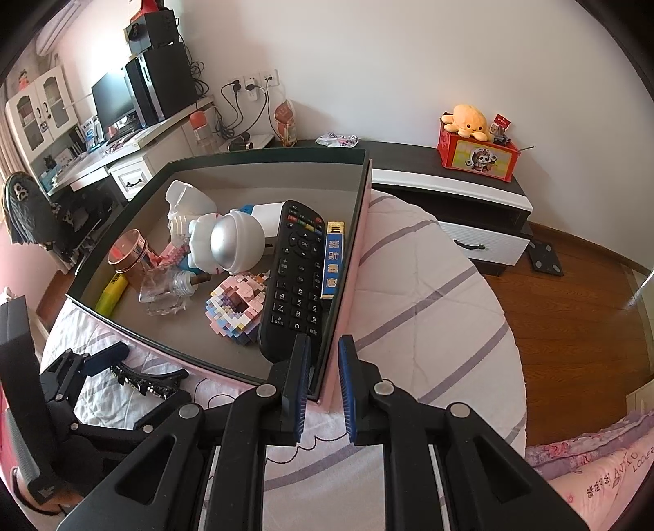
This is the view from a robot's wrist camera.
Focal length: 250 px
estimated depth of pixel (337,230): 21 cm.
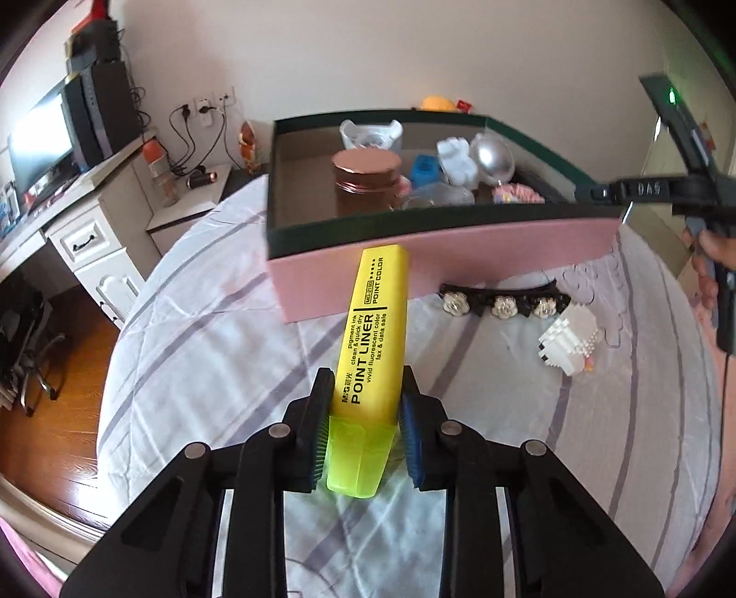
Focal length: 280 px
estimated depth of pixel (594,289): 17 cm.
